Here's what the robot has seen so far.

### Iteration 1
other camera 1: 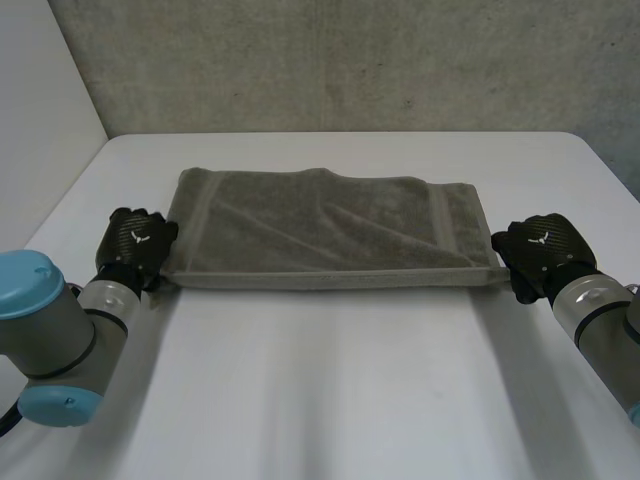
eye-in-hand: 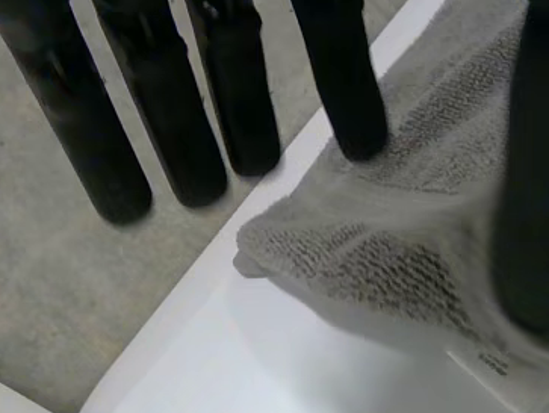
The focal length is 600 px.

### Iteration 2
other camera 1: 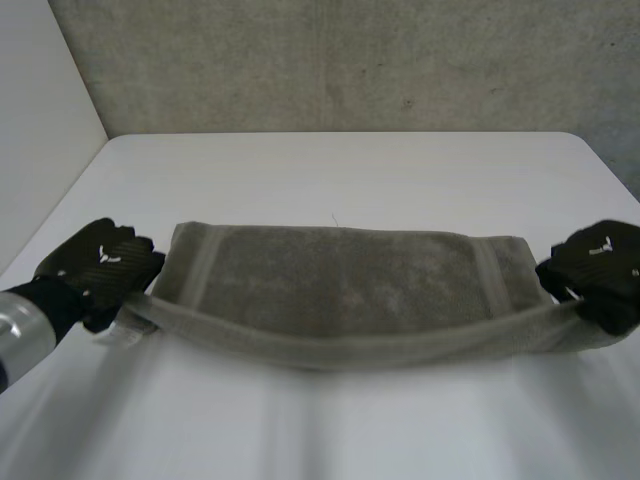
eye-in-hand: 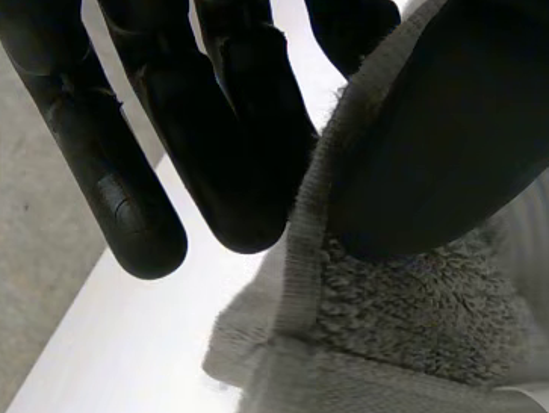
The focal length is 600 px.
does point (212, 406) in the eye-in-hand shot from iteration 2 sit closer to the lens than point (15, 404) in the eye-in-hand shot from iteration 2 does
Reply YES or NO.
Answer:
YES
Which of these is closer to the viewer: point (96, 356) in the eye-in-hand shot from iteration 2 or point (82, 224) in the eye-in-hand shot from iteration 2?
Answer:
Looks like point (96, 356) in the eye-in-hand shot from iteration 2.
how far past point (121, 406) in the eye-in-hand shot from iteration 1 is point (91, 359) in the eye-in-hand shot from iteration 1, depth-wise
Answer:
5.5 inches.
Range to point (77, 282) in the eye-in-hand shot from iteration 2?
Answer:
Close to 28.3 inches.
